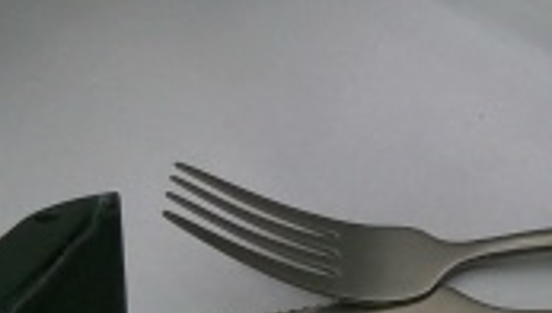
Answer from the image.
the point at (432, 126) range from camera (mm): 184
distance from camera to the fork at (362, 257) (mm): 157
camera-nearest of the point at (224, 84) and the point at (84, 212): point at (84, 212)
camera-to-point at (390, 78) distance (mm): 199
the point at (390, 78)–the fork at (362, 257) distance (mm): 64
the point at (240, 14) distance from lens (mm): 229
